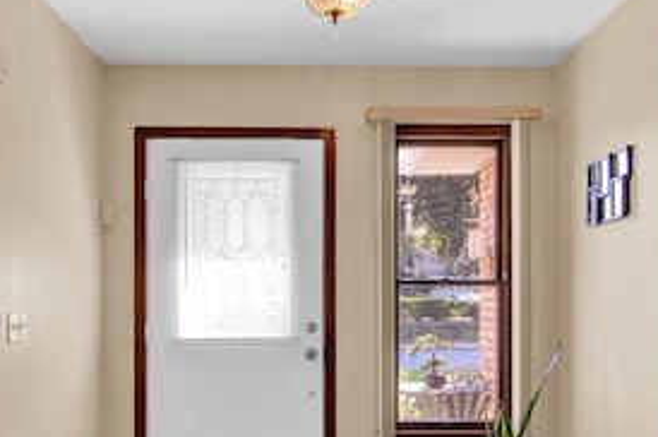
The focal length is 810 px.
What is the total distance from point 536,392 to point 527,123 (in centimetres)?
137

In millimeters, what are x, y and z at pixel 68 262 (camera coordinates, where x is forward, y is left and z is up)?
(3569, 1150, -203)

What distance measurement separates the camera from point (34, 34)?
3232mm

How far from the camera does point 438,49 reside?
3.93m

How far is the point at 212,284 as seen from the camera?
414 cm

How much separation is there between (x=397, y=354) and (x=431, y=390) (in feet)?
0.88

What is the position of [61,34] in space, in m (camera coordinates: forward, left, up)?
(3.56, 1.15, 0.78)

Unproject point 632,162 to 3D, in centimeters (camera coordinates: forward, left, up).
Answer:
(319, -120, 22)

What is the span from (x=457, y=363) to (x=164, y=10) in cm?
225

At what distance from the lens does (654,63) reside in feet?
9.93

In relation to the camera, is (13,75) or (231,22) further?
(231,22)

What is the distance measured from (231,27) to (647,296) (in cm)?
207

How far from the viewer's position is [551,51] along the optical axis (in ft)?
13.1

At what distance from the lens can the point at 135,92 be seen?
4225mm

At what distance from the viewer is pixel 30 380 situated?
3018 millimetres

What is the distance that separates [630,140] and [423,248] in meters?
1.33

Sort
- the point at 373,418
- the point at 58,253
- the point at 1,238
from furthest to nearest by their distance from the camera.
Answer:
the point at 373,418 > the point at 58,253 > the point at 1,238

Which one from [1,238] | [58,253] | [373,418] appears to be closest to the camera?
[1,238]

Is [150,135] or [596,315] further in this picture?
[150,135]

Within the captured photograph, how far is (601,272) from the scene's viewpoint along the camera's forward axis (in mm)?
3486

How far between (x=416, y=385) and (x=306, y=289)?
0.77 meters

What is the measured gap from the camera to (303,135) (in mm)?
4199

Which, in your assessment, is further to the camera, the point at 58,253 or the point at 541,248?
the point at 541,248
